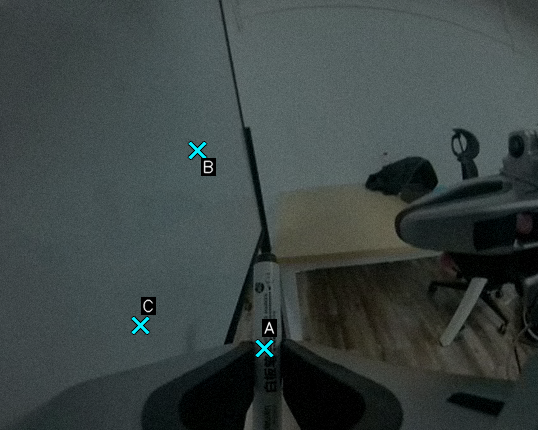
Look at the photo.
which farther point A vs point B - point B
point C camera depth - 11 cm
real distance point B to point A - 26 cm
